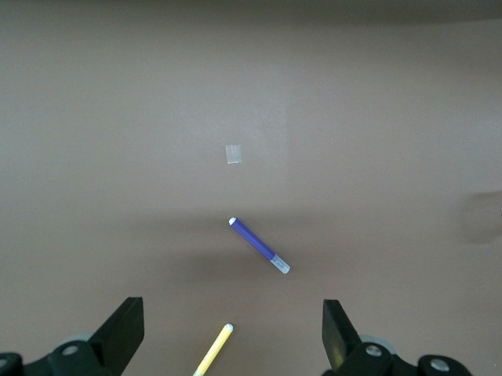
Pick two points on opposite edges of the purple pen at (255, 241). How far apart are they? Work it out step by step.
Actual size ~ 13.4 cm
Opposite edges: (231, 219), (288, 271)
Apparent size = sqrt((288 - 231)**2 + (271 - 219)**2) = 77 px
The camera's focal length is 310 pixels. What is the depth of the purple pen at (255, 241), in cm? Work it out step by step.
Depth = focal length * actual size / apparent size = 310 * 13.4 / 77 = 53.9 cm
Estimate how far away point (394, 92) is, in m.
0.508
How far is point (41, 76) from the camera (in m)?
0.480
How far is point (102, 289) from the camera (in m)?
0.517
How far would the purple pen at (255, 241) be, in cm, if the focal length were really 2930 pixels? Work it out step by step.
Depth = focal length * actual size / apparent size = 2930 * 13.4 / 77 = 509.9 cm
